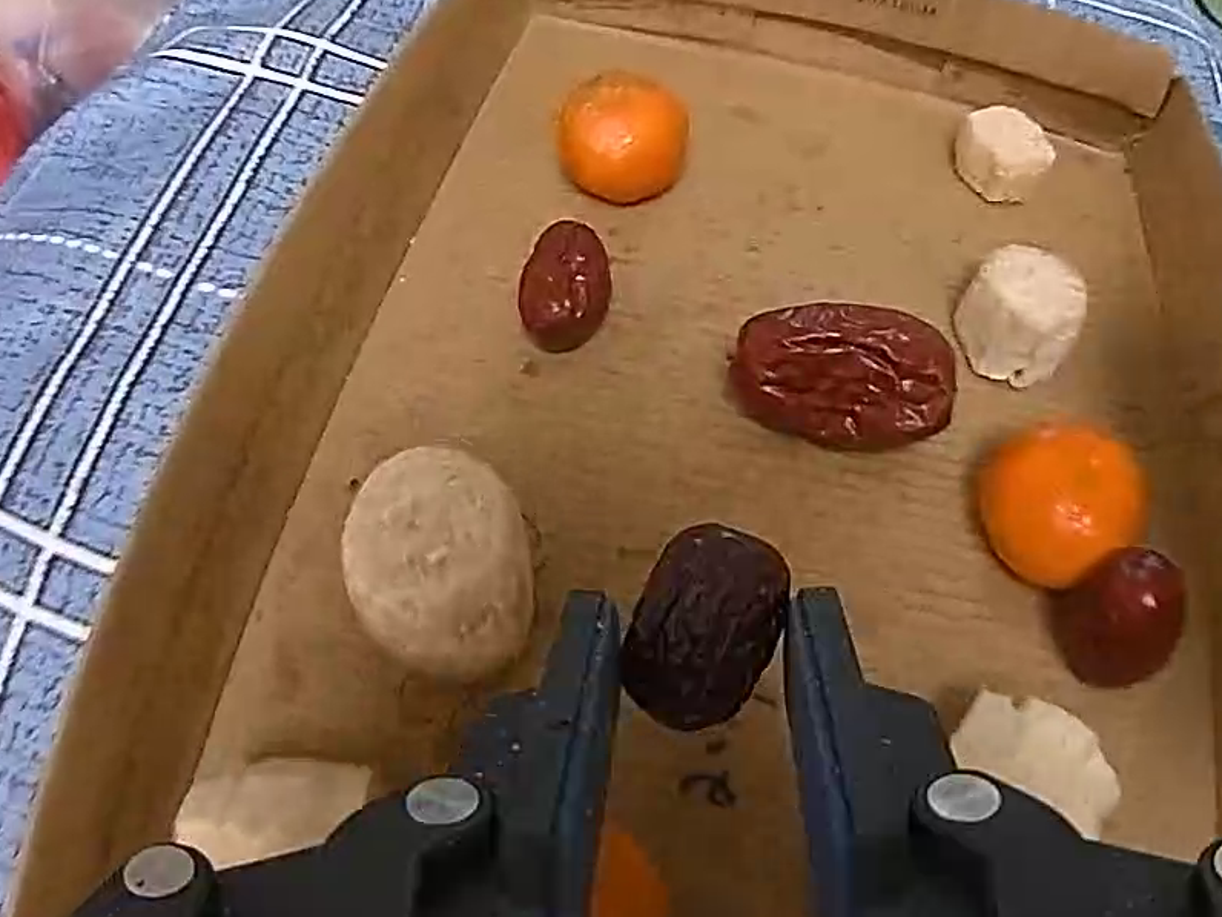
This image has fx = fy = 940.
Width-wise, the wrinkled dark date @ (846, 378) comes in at 2.8cm.
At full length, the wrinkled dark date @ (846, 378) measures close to 4.4cm.
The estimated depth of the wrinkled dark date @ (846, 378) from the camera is 17.9cm.
